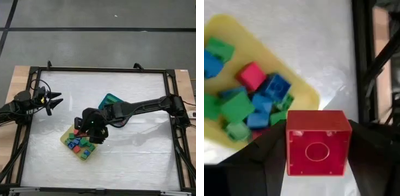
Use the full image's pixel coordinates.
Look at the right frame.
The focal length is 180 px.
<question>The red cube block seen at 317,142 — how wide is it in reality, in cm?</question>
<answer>3.2</answer>
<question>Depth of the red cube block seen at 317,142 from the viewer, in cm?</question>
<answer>9.0</answer>
